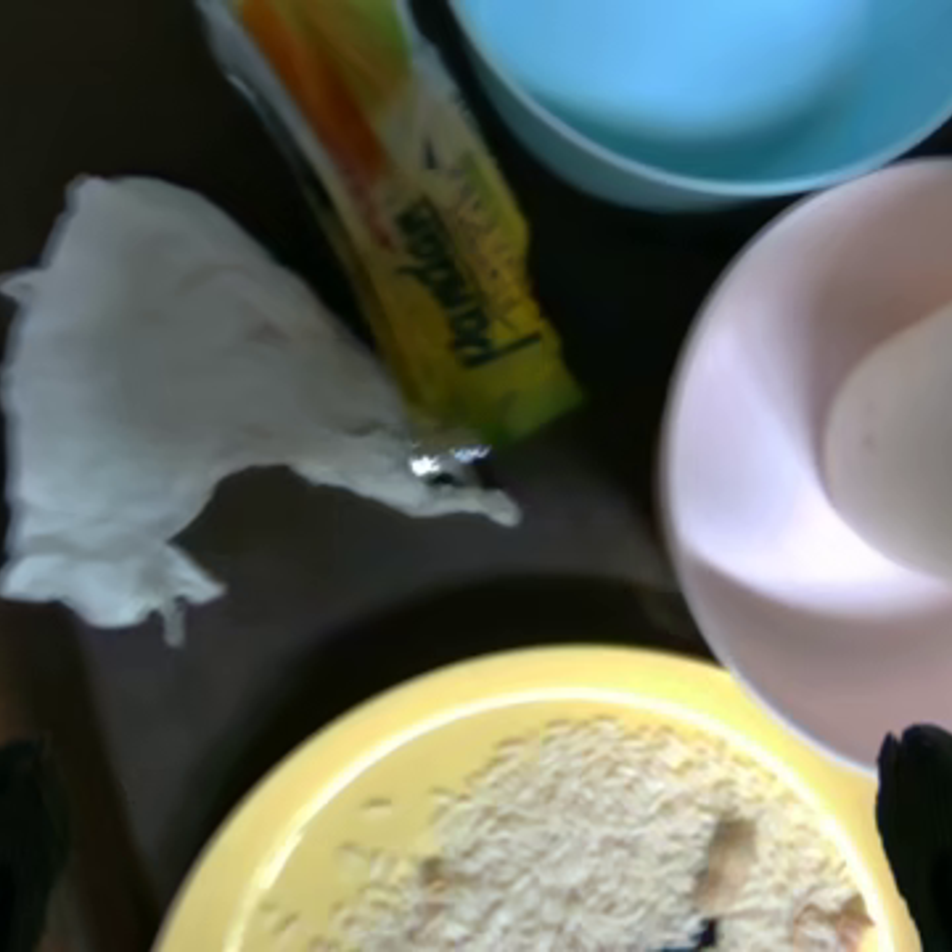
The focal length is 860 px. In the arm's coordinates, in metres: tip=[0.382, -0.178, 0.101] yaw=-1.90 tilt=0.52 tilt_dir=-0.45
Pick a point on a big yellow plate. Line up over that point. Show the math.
Big yellow plate: pixel (405, 749)
Spot straight below the gripper: (426, 651)
Gap right in the picture ≈ -0.005 m
Gap up in the picture ≈ -0.022 m
Picture right, in the arm's axes = (cos(yaw), sin(yaw)) = (cos(-1.90), sin(-1.90)) = (-0.323, -0.946)
Picture up, in the arm's axes = (-sin(yaw), cos(yaw)) = (0.946, -0.323)
Move = gap right × picture right + gap up × picture up = -0.005 × (-0.323, -0.946) + (-0.022) × (0.946, -0.323) = (-0.019, 0.012) m
Target = tip + move = (0.382, -0.178) + (-0.019, 0.012) = (0.363, -0.166) m
Length of the move = √((-0.019)² + 0.012²) = 0.022 m
Lined up already (within 0.02 m)? 0.022 ≥ 0.02, so no
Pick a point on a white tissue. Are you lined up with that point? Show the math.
White tissue: pixel (186, 374)
Spot straight below the gripper: (426, 651)
Gap right in the picture ≈ -0.051 m
Gap up in the picture ≈ 0.059 m
Picture right, in the arm's axes = (cos(yaw), sin(yaw)) = (cos(-1.90), sin(-1.90)) = (-0.323, -0.946)
Picture up, in the arm's axes = (-sin(yaw), cos(yaw)) = (0.946, -0.323)
Move = gap right × picture right + gap up × picture up = -0.051 × (-0.323, -0.946) + 0.059 × (0.946, -0.323) = (0.072, 0.029) m
Target = tip + move = (0.382, -0.178) + (0.072, 0.029) = (0.454, -0.149) m
Length of the move = √(0.072² + 0.029²) = 0.078 m
Lined up (within 0.02 m)? 0.078 ≥ 0.02, so no
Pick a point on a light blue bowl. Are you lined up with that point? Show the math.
Light blue bowl: pixel (694, 104)
Spot straight below the gripper: (426, 651)
Gap right in the picture ≈ 0.063 m
Gap up in the picture ≈ 0.130 m
Picture right, in the arm's axes = (cos(yaw), sin(yaw)) = (cos(-1.90), sin(-1.90)) = (-0.323, -0.946)
Picture up, in the arm's axes = (-sin(yaw), cos(yaw)) = (0.946, -0.323)
Move = gap right × picture right + gap up × picture up = 0.063 × (-0.323, -0.946) + 0.130 × (0.946, -0.323) = (0.103, -0.102) m
Target = tip + move = (0.382, -0.178) + (0.103, -0.102) = (0.485, -0.280) m
Length of the move = √(0.103² + (-0.102)²) = 0.145 m
Lined up (within 0.02 m)? 0.145 ≥ 0.02, so no
